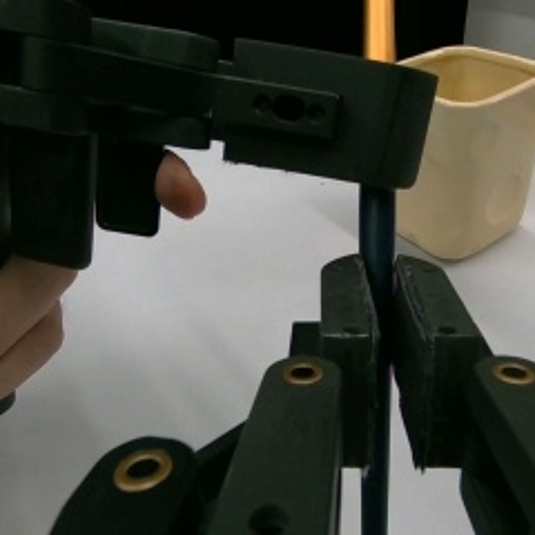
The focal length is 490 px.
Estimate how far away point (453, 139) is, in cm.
25.4
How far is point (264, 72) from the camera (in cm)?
9.4
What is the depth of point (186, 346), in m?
0.278
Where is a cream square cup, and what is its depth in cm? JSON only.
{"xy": [460, 208], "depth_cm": 28.3}
